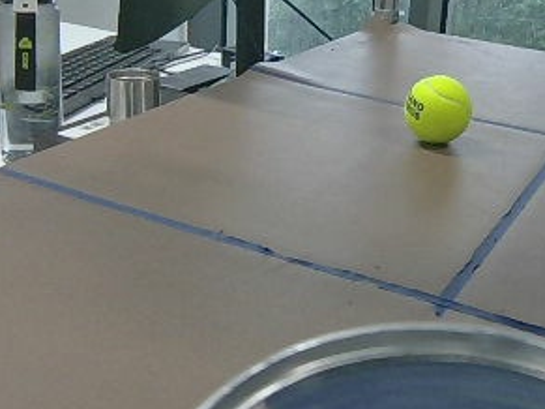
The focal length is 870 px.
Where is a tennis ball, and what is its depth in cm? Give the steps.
Pixel: (437, 102)
Edges: (438, 75), (438, 143)
Apparent size = 143 - 75 = 68 px
Physical size ~ 6.7 cm
Distance from the camera = focal length * physical size / apparent size = 870 * 6.7 / 68 = 85.7 cm
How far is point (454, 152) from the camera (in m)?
0.860
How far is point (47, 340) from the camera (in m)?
0.497
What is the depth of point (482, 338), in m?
0.536
